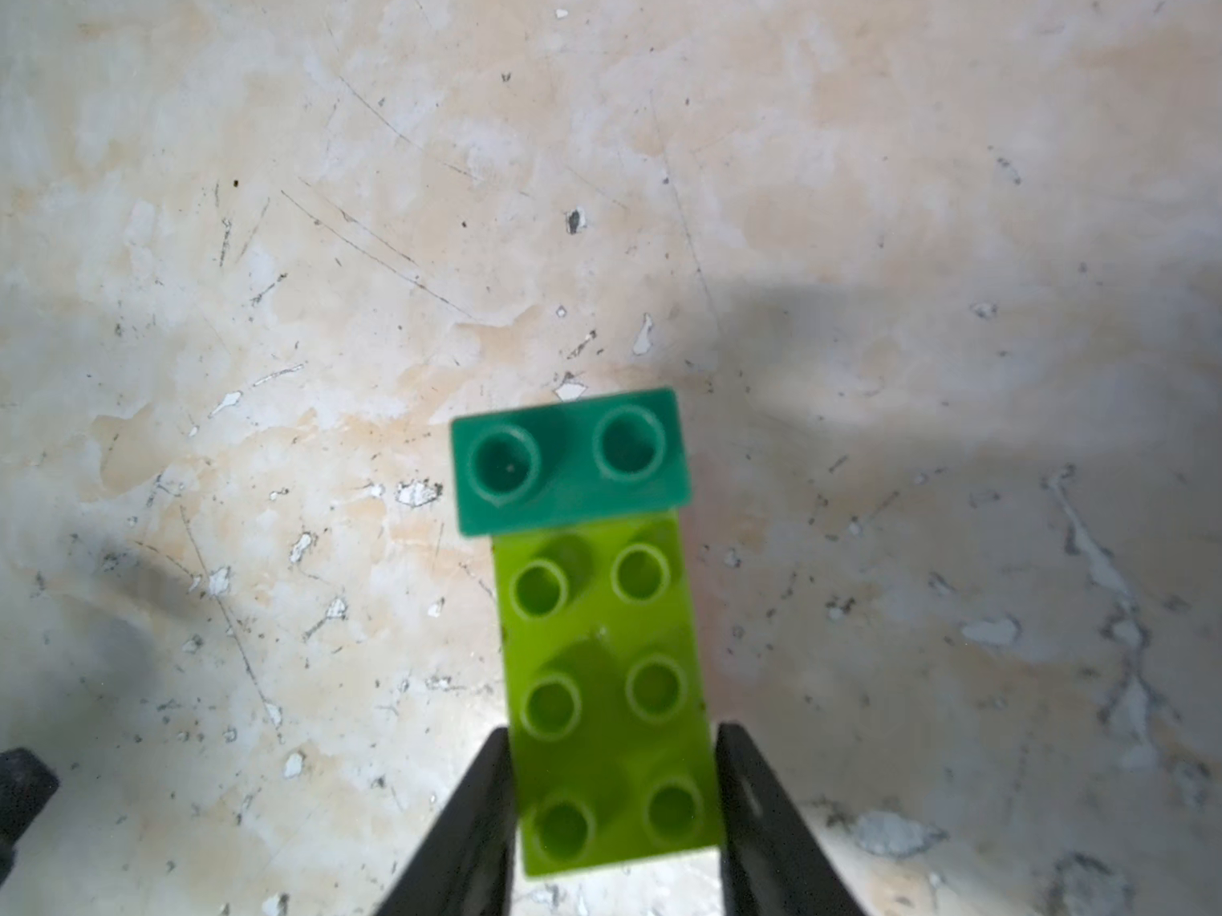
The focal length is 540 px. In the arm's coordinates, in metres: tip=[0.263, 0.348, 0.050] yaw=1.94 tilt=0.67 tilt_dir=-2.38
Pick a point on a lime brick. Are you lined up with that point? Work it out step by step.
Lime brick: pixel (606, 687)
Spot straight below the gripper: (603, 754)
Error right in the picture ≈ 0.004 m
Error up in the picture ≈ 0.013 m
Picture right, in the arm's axes = (cos(yaw), sin(yaw)) = (cos(1.94), sin(1.94)) = (-0.361, 0.933)
Picture up, in the arm's axes = (-sin(yaw), cos(yaw)) = (-0.933, -0.361)
Move = error right × picture right + error up × picture up = 0.004 × (-0.361, 0.933) + 0.013 × (-0.933, -0.361) = (-0.014, -0.001) m
Goal = tip + move = (0.263, 0.348) + (-0.014, -0.001) = (0.249, 0.347) m
Length of the move = √((-0.014)² + (-0.001)²) = 0.014 m
Lined up (within 0.02 m)? 0.014 < 0.02, so yes
